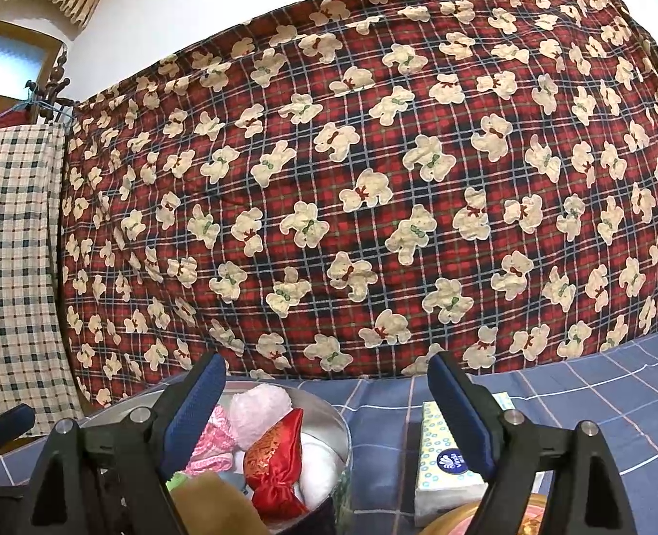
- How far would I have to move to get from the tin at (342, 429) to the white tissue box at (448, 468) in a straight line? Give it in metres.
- Somewhere around 0.096 metres.
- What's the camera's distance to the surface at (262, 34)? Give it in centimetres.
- About 46.0 centimetres from the camera.
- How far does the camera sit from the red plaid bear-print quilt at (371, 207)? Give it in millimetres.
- About 417 millimetres from the camera.
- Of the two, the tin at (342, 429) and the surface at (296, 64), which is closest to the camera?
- The tin at (342, 429) is closer to the camera.
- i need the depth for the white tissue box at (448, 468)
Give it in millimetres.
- The depth is 160 millimetres.
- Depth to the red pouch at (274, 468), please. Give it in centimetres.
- About 19.1 centimetres from the camera.
